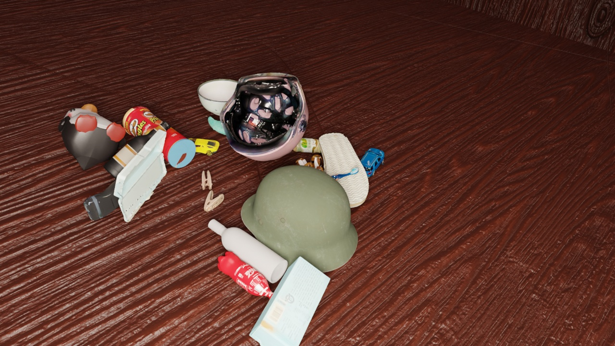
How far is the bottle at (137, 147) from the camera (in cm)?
108.0
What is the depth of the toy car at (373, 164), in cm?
119.8
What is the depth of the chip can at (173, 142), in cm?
117.4
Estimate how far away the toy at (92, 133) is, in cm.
114.7
